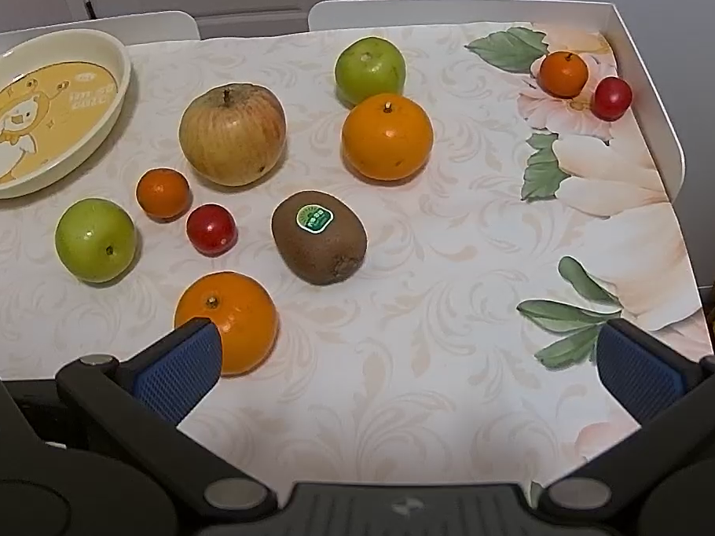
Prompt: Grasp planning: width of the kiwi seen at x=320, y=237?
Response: ~5.0 centimetres.

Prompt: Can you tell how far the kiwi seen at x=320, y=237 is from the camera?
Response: ~33.2 centimetres.

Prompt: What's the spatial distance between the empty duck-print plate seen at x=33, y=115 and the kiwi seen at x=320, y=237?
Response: ~31.9 centimetres.

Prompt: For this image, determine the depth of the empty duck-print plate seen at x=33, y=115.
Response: ~44.5 centimetres.

